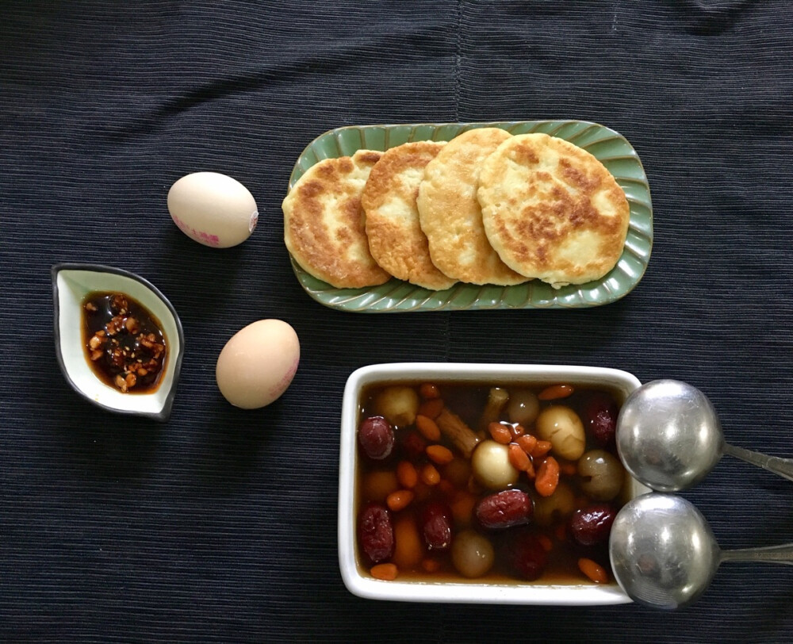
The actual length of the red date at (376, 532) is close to 33 mm.
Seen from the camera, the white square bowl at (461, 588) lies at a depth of 454 mm.
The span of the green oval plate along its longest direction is 222 mm.
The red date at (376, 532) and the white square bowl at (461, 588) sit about 55 mm from each other.
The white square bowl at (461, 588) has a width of 165 mm.
